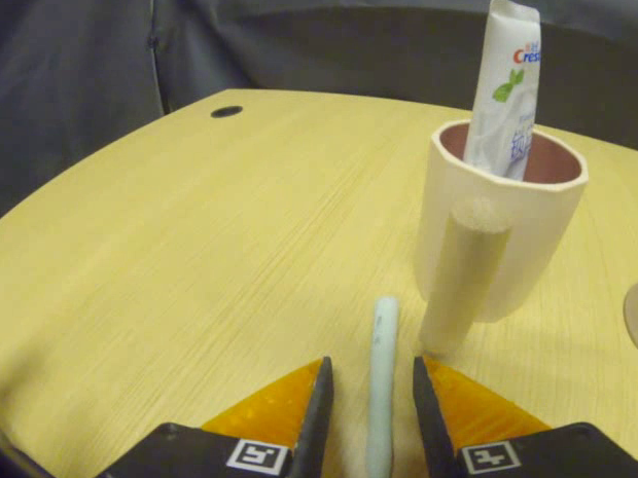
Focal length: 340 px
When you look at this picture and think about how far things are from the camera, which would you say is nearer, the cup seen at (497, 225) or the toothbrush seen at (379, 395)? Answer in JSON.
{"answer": "cup"}
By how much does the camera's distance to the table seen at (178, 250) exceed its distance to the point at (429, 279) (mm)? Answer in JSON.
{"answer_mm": 71}
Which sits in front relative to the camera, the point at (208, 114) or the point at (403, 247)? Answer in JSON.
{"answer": "point at (403, 247)"}
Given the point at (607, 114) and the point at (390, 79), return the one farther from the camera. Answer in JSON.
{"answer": "point at (390, 79)"}
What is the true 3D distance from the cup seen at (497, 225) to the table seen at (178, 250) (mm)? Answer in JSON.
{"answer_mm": 231}
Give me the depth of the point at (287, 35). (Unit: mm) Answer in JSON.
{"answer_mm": 509}
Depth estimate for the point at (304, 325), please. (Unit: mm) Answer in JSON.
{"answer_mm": 188}
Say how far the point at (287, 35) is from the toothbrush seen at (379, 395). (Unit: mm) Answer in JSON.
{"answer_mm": 637}
